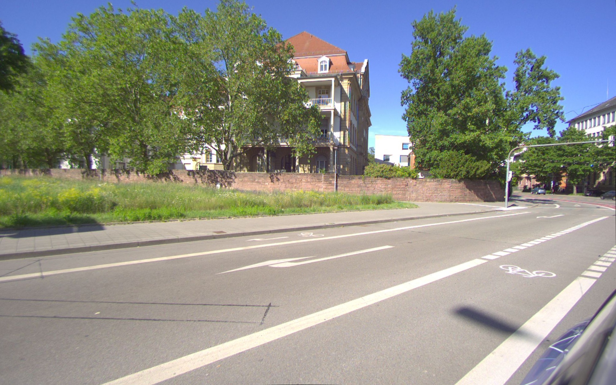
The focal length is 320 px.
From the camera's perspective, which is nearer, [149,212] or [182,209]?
[149,212]

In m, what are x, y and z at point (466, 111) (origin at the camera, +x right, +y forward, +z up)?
(16.28, 32.01, 7.45)

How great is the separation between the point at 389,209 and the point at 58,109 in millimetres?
33720

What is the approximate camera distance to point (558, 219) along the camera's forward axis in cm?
1611

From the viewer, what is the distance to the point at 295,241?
8925 mm

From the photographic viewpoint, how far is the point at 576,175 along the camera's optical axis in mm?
73666

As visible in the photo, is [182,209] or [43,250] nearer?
[43,250]

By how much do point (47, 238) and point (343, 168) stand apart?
36498 millimetres

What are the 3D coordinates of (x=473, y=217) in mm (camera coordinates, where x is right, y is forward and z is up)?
(9247, 17377, -1478)

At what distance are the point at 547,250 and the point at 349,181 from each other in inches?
871

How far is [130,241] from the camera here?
7.90m

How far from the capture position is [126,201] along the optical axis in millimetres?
12144

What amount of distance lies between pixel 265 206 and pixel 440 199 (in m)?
22.5

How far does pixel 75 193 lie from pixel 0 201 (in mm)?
1924

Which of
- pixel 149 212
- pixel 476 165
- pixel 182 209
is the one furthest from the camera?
pixel 476 165

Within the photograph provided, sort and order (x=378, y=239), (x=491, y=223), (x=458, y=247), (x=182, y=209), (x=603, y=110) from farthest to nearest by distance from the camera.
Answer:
1. (x=603, y=110)
2. (x=491, y=223)
3. (x=182, y=209)
4. (x=378, y=239)
5. (x=458, y=247)

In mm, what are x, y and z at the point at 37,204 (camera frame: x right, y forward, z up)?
(-8671, 10348, -487)

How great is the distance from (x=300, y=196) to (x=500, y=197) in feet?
94.4

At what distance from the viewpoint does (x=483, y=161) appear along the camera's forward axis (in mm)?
31260

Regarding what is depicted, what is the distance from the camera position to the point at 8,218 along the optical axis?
897 centimetres

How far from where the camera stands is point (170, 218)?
37.6 ft

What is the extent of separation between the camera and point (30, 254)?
668 cm

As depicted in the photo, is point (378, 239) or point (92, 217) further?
point (92, 217)
